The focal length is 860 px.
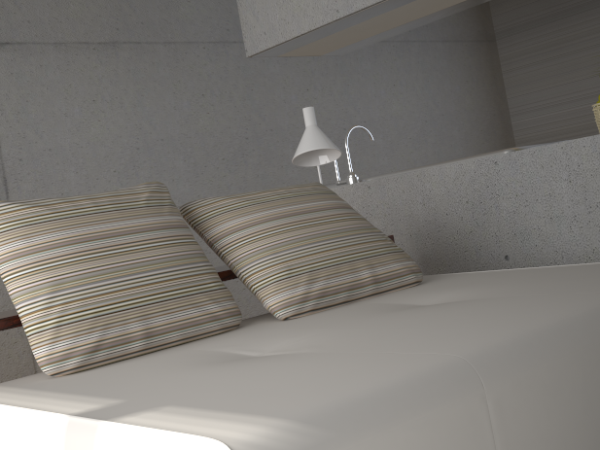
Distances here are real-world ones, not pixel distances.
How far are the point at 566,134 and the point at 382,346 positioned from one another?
6850mm

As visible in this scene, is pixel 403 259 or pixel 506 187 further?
pixel 506 187

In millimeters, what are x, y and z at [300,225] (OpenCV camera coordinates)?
(-1, -1, 3406)

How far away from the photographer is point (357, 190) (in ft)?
16.5

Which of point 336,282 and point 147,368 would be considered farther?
point 336,282

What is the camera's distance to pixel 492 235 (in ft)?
14.4

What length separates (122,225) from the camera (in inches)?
118

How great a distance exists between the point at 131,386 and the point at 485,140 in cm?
692

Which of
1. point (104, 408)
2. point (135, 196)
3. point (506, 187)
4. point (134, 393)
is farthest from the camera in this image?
point (506, 187)

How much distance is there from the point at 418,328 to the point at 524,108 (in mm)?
6851

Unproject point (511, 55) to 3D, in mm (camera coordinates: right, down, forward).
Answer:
(2157, -1736, 8875)

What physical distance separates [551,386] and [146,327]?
1.32 meters

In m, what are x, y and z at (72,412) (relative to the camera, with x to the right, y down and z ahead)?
(-0.54, 0.44, 2.03)

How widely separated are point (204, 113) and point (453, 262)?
2.61m

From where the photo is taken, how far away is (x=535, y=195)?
4162 millimetres

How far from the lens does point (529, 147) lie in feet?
14.6

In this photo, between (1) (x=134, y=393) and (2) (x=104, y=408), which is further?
(1) (x=134, y=393)

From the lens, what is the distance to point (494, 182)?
14.2ft

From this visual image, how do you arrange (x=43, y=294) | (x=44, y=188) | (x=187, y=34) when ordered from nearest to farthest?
1. (x=43, y=294)
2. (x=44, y=188)
3. (x=187, y=34)

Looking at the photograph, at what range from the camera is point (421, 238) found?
472 cm

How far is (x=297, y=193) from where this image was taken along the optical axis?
363cm

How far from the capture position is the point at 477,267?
447 cm

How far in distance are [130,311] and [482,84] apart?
21.7ft
